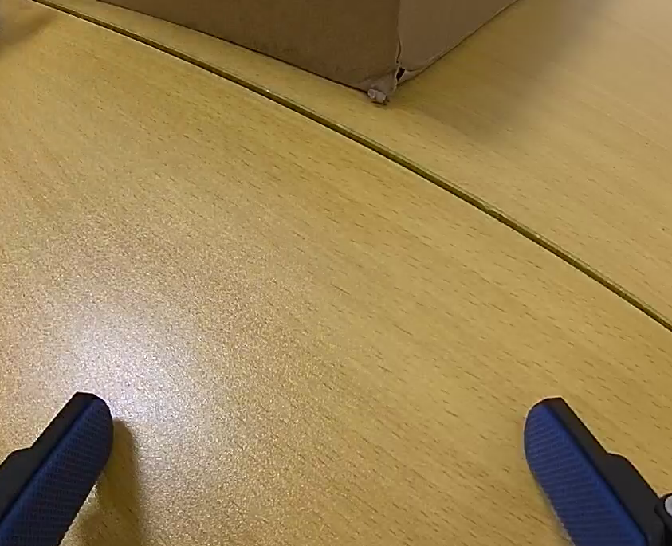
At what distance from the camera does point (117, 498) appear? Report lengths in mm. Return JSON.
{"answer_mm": 101}
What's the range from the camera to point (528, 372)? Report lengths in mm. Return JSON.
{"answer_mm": 124}
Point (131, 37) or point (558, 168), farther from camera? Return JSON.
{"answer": "point (131, 37)"}
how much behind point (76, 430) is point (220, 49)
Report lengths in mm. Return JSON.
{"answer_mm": 115}
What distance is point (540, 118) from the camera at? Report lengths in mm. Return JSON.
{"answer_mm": 186}
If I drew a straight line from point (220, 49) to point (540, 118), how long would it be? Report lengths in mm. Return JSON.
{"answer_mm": 145}
